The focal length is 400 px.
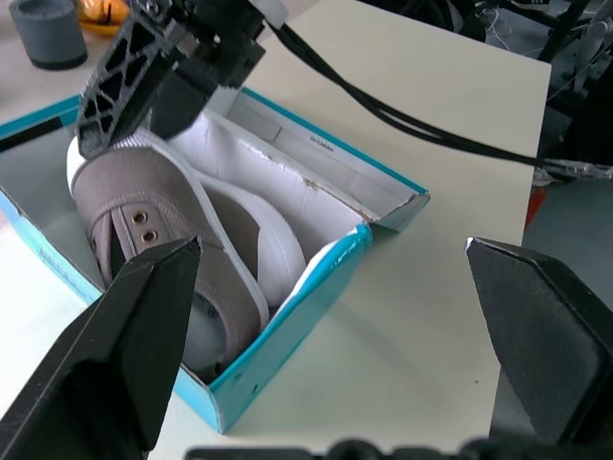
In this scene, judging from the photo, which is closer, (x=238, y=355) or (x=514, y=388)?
(x=514, y=388)

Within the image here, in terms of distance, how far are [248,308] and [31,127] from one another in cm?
18.1

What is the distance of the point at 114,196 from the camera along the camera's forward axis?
20.2 centimetres

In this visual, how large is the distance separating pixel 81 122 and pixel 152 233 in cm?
7.0

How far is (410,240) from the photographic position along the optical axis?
310 mm

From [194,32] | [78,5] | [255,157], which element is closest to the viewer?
[194,32]

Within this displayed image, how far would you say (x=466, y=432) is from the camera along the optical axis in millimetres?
225

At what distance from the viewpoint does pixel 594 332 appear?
0.204ft

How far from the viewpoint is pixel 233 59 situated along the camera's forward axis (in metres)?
0.189

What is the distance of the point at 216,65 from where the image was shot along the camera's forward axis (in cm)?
18.9

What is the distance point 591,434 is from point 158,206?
190 millimetres

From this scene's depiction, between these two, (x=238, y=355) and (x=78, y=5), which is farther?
(x=78, y=5)

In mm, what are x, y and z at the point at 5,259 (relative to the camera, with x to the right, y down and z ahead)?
(-192, 19, 246)

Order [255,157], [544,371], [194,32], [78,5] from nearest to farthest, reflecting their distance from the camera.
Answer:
1. [544,371]
2. [194,32]
3. [255,157]
4. [78,5]

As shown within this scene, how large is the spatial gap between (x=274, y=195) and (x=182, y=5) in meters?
0.128

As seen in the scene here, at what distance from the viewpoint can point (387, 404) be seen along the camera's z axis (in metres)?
0.229

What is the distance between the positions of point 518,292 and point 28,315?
0.258m

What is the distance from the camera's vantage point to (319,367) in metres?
0.237

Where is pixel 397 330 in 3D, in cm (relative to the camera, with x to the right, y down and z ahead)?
(5.9, 6.6, 25.9)

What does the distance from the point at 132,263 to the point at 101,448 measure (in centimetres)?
3.3

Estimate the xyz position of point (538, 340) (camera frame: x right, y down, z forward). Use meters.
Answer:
(0.043, 0.021, 0.074)

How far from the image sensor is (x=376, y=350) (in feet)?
0.816

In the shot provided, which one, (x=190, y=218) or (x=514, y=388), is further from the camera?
(x=190, y=218)
